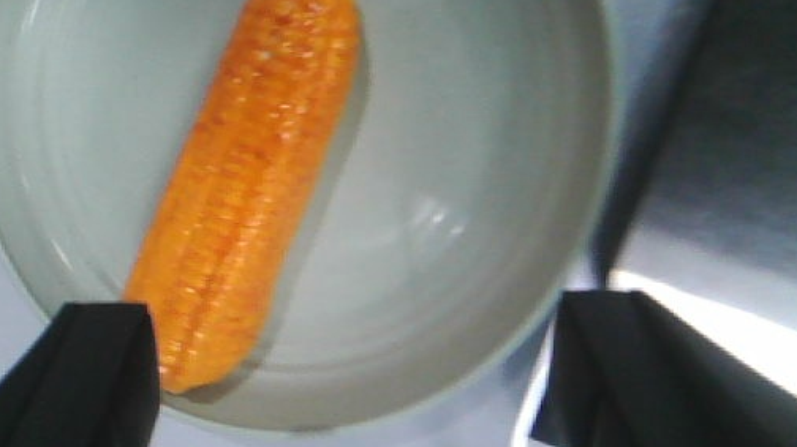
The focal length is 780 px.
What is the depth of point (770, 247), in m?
0.191
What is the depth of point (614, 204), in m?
0.206
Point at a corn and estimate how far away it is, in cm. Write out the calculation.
Pixel: (252, 179)
Opposite edges: (184, 146), (311, 195)
Size in the image = √((311 - 184)² + (195 - 146)²) = 136 px
True size ≈ 3.8 cm
Depth = focal length × true size / size in the image = 780 × 3.8 / 136 = 21.8 cm
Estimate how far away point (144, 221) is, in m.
0.260
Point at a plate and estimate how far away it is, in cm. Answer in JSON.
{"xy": [483, 82], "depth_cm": 23.1}
